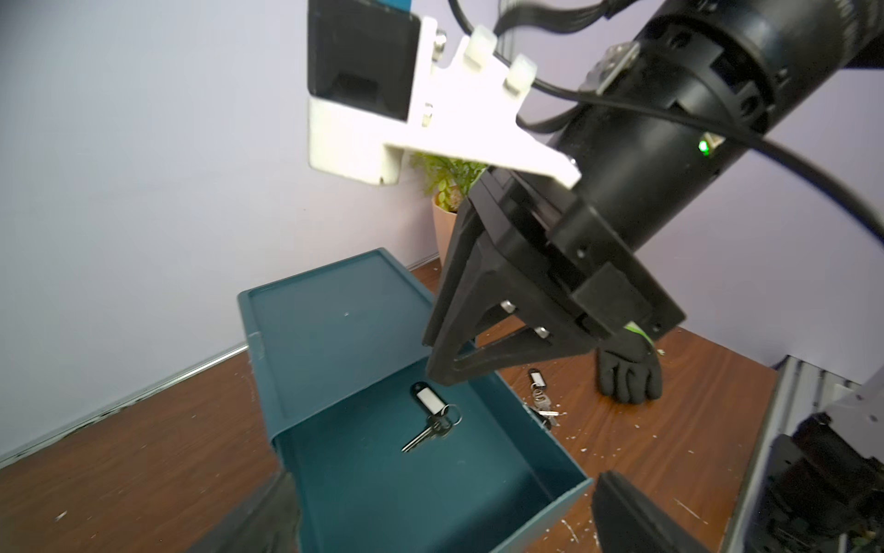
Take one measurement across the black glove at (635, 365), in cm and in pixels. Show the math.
Physical span ≈ 10.5 cm
Opposite edges: (597, 365), (660, 365)
Apparent span = 660 - 597 = 63 px
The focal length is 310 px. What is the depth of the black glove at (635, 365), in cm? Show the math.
Distance from the camera = focal length · physical span / apparent span = 310 · 10.5 / 63 = 51.7 cm
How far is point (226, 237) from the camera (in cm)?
52.3
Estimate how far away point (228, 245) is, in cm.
53.1
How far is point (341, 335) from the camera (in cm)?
29.6
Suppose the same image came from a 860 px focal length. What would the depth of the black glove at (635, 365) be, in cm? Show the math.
Distance from the camera = focal length · physical span / apparent span = 860 · 10.5 / 63 = 143.3 cm
